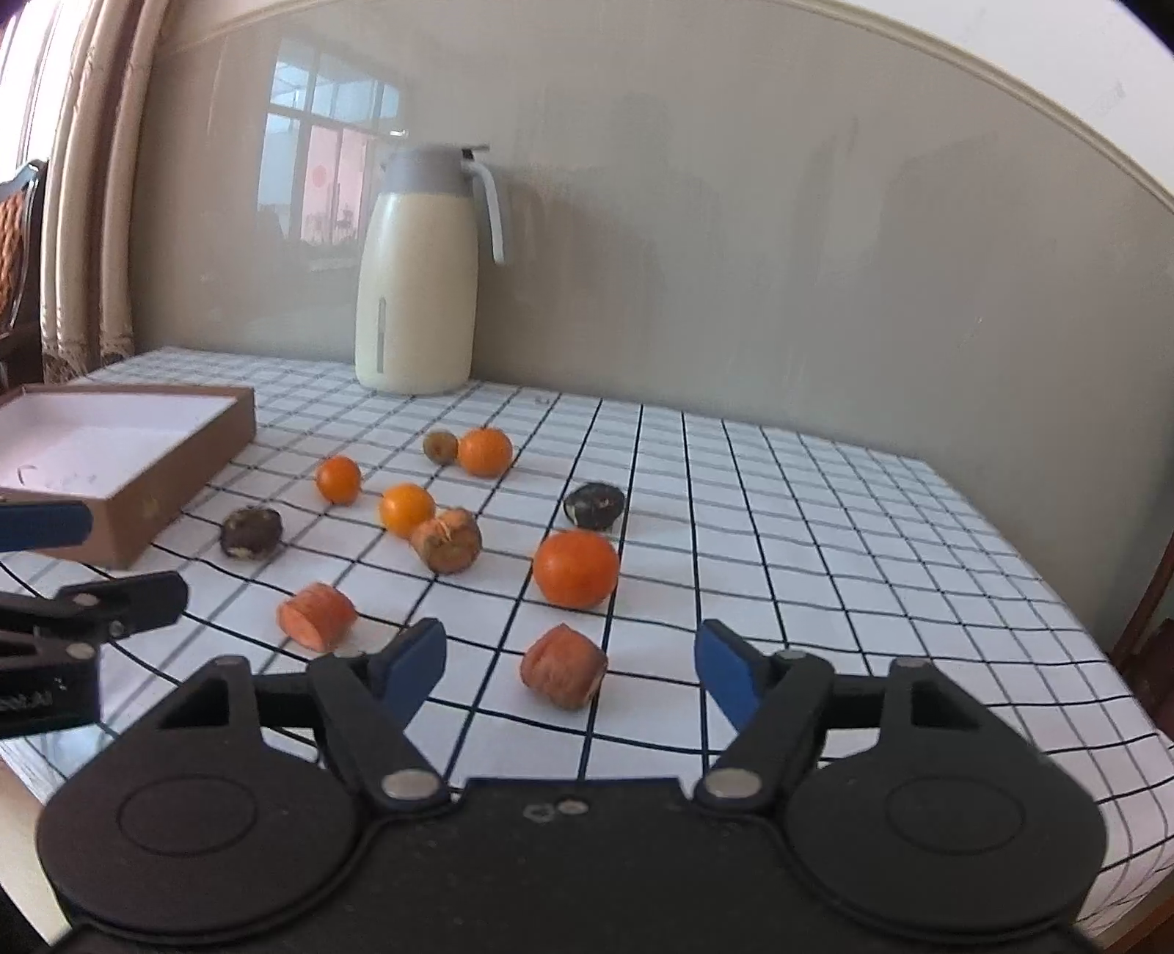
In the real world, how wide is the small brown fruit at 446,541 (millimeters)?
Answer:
35 millimeters
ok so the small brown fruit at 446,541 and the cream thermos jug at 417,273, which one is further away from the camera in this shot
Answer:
the cream thermos jug
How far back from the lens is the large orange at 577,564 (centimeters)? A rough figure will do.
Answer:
27 centimeters
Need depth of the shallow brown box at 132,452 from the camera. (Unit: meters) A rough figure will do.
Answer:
0.36 meters
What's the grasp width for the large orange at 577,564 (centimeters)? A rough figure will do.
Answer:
4 centimeters
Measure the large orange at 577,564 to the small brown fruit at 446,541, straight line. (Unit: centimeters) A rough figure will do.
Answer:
7 centimeters
